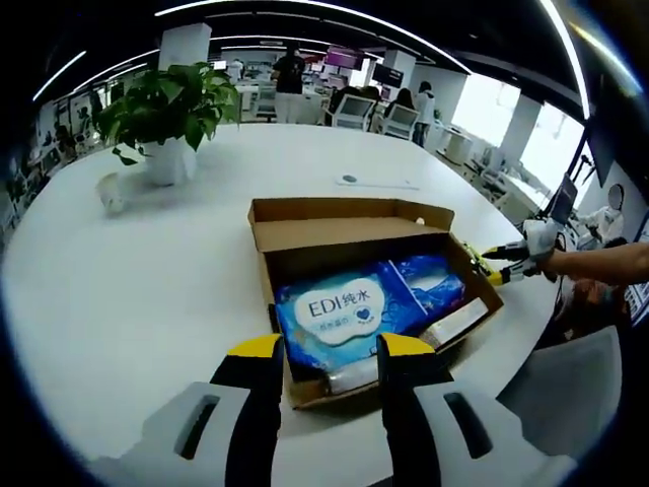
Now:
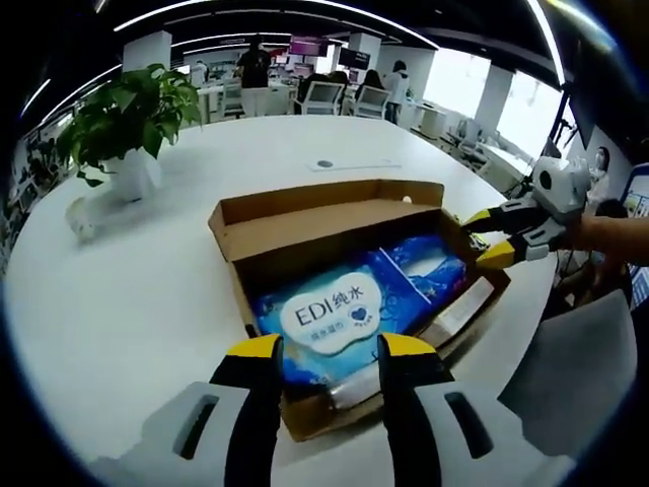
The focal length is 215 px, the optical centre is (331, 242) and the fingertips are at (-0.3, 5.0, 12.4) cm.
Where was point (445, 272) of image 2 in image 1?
[445, 290]
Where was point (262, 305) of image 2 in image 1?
[280, 295]
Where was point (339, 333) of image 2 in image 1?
[343, 327]
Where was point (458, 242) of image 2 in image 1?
[461, 265]
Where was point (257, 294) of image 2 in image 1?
[277, 284]
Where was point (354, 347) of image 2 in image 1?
[355, 342]
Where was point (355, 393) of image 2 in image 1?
[351, 380]
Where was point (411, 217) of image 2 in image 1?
[420, 237]
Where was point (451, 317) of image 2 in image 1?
[444, 328]
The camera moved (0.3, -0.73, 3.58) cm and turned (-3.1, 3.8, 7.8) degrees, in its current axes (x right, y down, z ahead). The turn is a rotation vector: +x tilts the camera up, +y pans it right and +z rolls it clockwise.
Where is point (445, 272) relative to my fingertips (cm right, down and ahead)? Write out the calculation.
Same point in image 1: (445, 290)
Lens distortion: too large to triangulate
Estimated depth ≈ 24.6 cm
Right of the camera ≈ 14.6 cm
Down from the camera ≈ 3.9 cm
From the fingertips = (right, down, depth) − fingertips = (14.6, 3.9, 24.6) − (-0.3, 5.0, 12.4) = (14.9, -1.1, 12.2) cm
Between the fingers? no
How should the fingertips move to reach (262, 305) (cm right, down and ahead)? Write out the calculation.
Same point in image 1: (280, 295)
Lens distortion: too large to triangulate
Estimated depth ≈ 20.5 cm
Right of the camera ≈ -7.1 cm
Down from the camera ≈ 6.5 cm
From the fingertips = (right, down, depth) − fingertips = (-7.1, 6.5, 20.5) − (-0.3, 5.0, 12.4) = (-6.8, 1.5, 8.1) cm
Between the fingers? no
